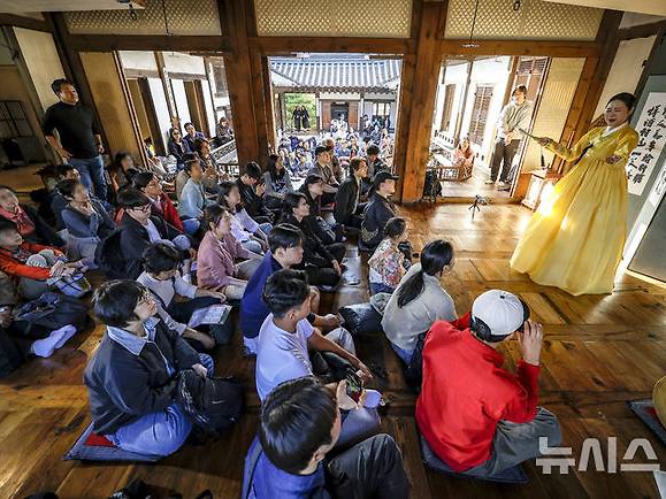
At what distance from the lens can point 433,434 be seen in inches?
75.7

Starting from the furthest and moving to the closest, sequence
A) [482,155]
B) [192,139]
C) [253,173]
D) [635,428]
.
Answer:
[482,155], [192,139], [253,173], [635,428]

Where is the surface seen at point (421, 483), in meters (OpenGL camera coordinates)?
(0.55, -1.46, -2.00)

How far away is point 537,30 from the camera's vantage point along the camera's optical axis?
208 inches

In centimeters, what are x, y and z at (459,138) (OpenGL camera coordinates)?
(470, 410, -1183)

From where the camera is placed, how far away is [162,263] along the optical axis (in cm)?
250

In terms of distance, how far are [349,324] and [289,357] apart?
4.49ft

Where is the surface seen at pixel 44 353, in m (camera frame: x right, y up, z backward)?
(-2.59, -0.94, -2.96)

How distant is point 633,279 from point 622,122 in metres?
2.13

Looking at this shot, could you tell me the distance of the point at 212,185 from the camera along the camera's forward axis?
5.74m

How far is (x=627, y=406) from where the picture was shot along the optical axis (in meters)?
2.48

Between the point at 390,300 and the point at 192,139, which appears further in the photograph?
the point at 192,139

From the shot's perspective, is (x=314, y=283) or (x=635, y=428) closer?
(x=635, y=428)

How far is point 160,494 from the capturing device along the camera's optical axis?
6.43 ft

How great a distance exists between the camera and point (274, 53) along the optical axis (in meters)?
5.63

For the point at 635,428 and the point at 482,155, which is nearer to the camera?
the point at 635,428

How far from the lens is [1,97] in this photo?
26.5 ft

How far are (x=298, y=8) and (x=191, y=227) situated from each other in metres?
3.91

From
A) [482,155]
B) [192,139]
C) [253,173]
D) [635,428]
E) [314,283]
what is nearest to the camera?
[635,428]

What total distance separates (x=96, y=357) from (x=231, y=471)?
109cm

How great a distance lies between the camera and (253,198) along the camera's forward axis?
506 cm

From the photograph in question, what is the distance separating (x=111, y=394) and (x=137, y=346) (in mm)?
276

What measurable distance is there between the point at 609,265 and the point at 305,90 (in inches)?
416
